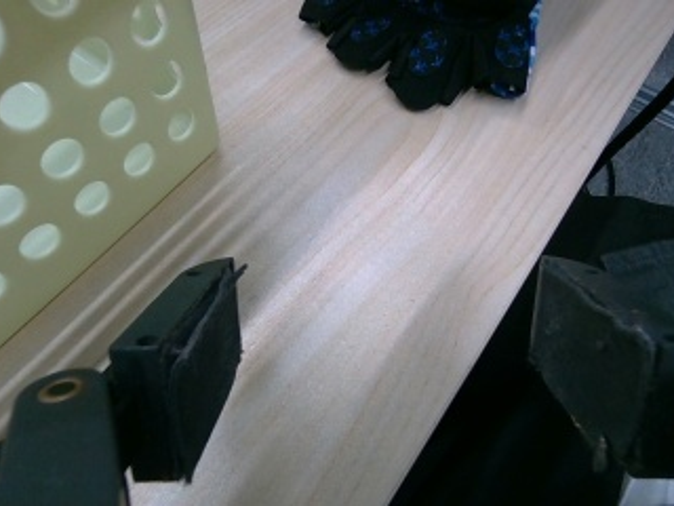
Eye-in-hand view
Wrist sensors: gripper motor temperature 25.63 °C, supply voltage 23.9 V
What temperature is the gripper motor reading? 25.63 °C
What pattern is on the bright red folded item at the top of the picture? The folded item at the top is not red; it is black with blue patterns.
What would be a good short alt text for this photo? Robot gripper above a light wooden table
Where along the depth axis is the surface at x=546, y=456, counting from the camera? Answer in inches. 7.9
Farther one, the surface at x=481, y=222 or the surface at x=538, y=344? surface at x=481, y=222
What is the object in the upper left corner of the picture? A pale yellow panel with round holes, like a basket's side
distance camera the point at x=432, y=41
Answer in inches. 6.4
